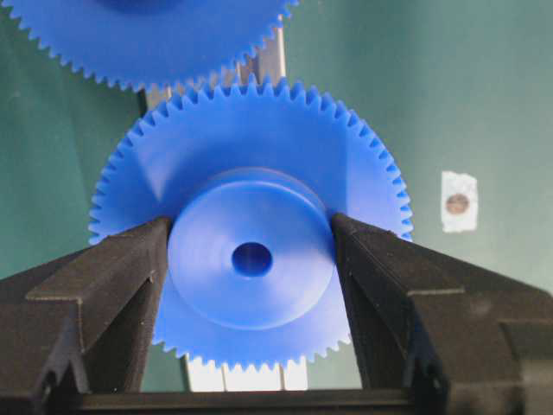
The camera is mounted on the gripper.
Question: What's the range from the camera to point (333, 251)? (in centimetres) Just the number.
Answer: 15.6

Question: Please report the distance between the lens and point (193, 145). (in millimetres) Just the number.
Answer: 158

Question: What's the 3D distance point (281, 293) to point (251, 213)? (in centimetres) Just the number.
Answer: 2.5

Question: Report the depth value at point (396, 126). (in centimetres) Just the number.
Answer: 26.9

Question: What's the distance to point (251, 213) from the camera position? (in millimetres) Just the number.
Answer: 153

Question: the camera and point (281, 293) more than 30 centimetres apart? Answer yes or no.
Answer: No.

